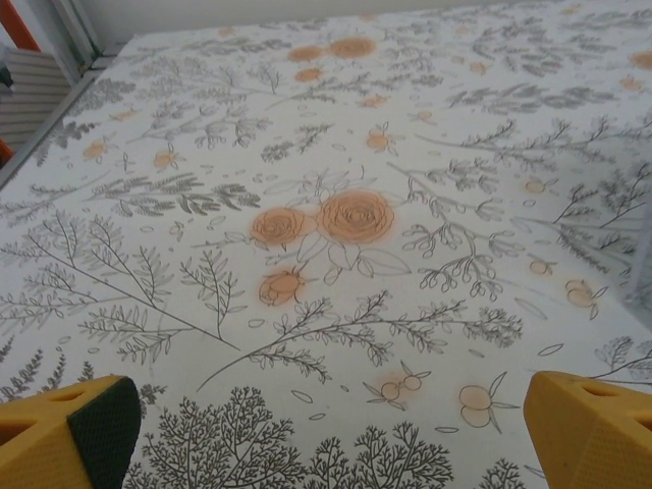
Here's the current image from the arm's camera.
extra camera distance pixel [334, 55] compared to pixel [369, 221]: 12.8 centimetres.
pixel [623, 334] → pixel [369, 221] length: 11.8 centimetres.
viewer distance to pixel [208, 295]: 18.9 centimetres.
range to pixel [329, 264]: 19.3 centimetres.
